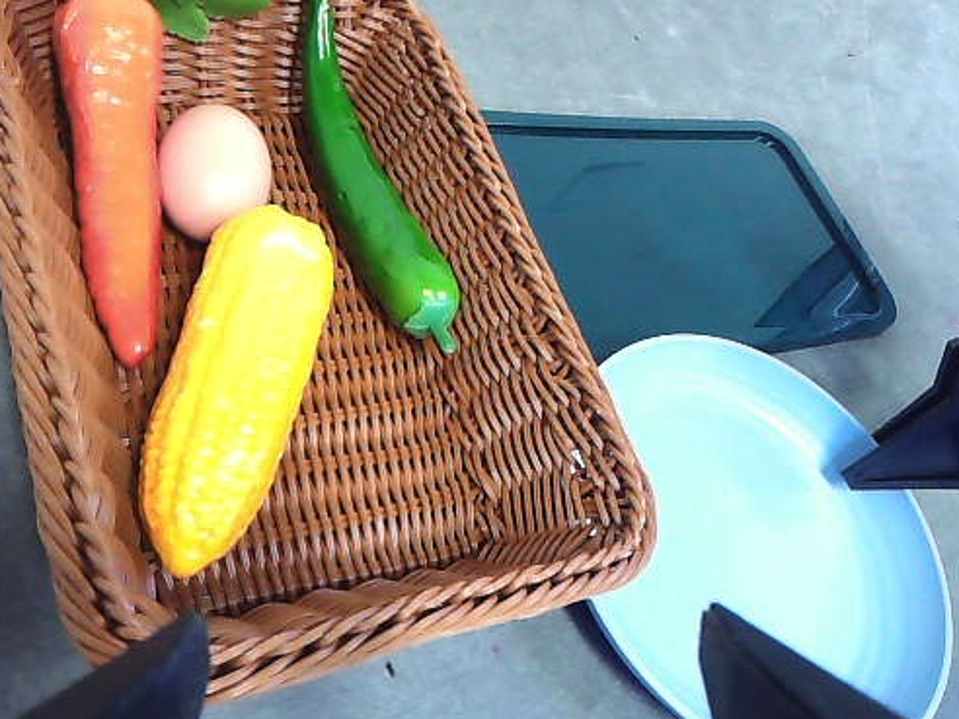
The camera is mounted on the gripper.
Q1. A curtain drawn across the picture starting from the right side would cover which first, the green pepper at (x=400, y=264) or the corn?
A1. The green pepper

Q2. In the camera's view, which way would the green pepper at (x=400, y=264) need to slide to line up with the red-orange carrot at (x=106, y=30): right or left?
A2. Left

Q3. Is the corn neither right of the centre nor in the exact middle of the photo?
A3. Yes

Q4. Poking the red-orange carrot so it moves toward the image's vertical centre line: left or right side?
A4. Left

